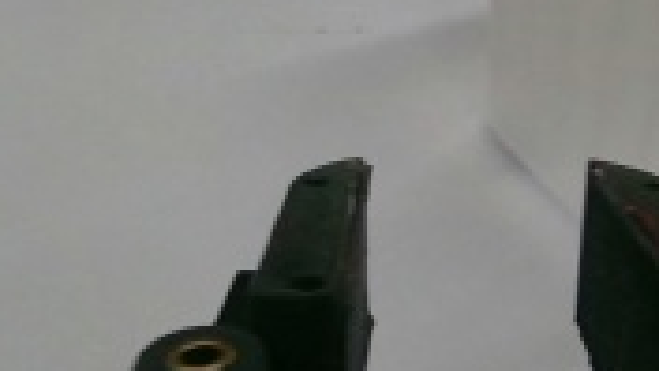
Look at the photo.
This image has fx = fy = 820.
- Does the point at 653,54 appear closer to the camera than the surface at 46,230 in this picture? Format: JSON
- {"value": true}
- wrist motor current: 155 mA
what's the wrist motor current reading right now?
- 155 mA
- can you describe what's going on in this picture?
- two dark gripper fingers come up from the bottom of the frame with an open gap between them. behind them is a plain, pale greyish-white surface, with a lighter panel-like area at the upper right. the picture is a bit blurry and nothing is being held.
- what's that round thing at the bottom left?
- it's a dark round part of the gripper with a brass-coloured ring around a hole.
